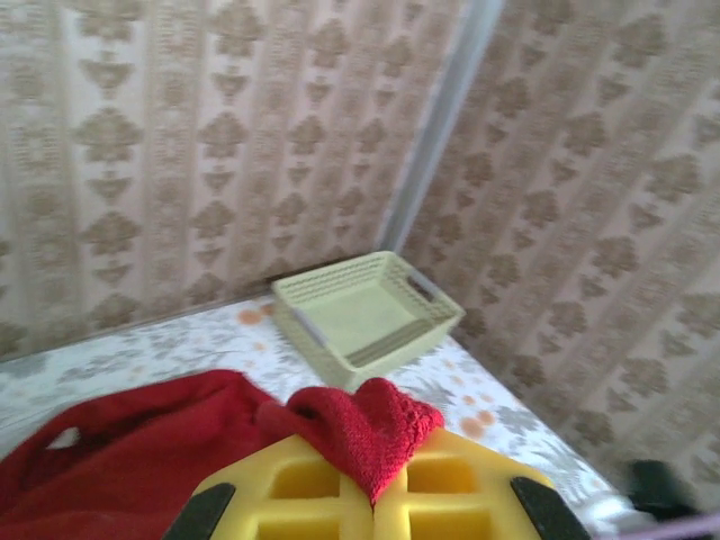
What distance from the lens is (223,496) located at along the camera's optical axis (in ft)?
0.198

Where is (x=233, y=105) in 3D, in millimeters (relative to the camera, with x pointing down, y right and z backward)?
(-217, -171, -572)

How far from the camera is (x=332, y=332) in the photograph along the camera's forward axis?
0.774 metres

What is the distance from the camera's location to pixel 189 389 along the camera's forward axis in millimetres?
555

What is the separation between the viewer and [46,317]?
57.9cm

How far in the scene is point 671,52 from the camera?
1.885ft

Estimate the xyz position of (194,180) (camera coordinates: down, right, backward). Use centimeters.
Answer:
(-12.4, -23.4, -60.2)

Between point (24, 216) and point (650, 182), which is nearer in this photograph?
point (24, 216)

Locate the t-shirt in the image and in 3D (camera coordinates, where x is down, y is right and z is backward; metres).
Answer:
[366, 422], at (0.028, 0.000, -0.082)

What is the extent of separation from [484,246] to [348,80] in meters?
0.393

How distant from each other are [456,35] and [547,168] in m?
0.282

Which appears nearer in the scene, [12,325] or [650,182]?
[12,325]

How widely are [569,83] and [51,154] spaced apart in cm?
70.6

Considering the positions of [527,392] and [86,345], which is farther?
[527,392]

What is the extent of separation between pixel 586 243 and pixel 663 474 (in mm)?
499

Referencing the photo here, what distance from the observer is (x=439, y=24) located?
71.6 cm

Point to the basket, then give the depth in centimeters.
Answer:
(360,315), 83.1 centimeters

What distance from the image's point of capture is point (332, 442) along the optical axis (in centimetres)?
7.4

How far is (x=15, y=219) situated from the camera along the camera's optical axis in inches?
19.06
